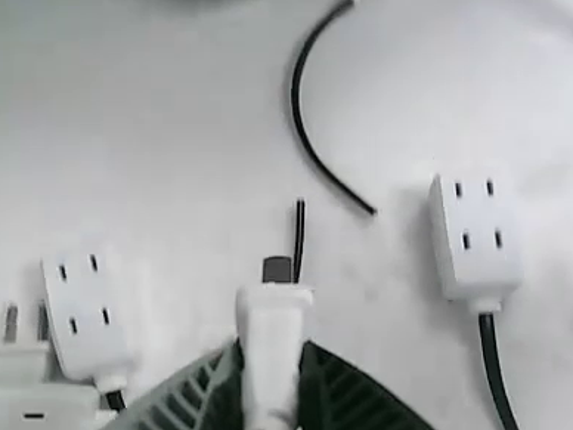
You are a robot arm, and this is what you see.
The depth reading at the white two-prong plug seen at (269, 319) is 5.0 in.
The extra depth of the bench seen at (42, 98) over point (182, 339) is 1.5 in.
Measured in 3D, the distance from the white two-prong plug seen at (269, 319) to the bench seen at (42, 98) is 7.9 in.
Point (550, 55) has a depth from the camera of 10.8 in.
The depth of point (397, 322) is 9.7 in.
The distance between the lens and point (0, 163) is 11.0 in.
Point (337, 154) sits 10.5 in from the camera.
